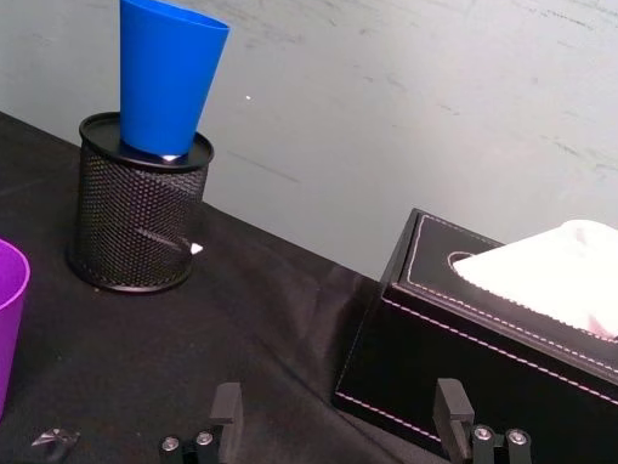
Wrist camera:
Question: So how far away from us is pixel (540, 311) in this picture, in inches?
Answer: approx. 10.8 inches

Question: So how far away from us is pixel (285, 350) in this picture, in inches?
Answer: approx. 12.5 inches

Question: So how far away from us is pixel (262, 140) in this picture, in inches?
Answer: approx. 28.1 inches

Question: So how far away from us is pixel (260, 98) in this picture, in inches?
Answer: approx. 27.2 inches

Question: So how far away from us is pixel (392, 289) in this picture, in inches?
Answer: approx. 9.8 inches

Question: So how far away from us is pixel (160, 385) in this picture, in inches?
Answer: approx. 10.3 inches

